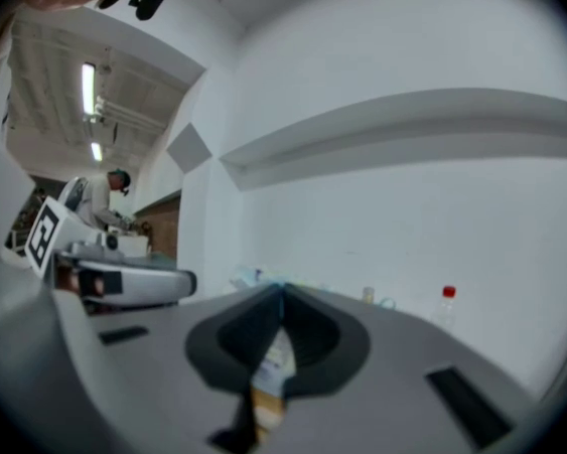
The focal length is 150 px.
Could you figure out which of pixel (170, 143) and pixel (140, 245) is farther away? Reply in plain English.
I think pixel (140, 245).
I need to know: is pixel (274, 250) over 30 centimeters from the camera? Answer yes or no.
Yes.
Report the depth value at pixel (170, 292). (in centimetres) Reply in plain English.
Depth: 10.1 centimeters.
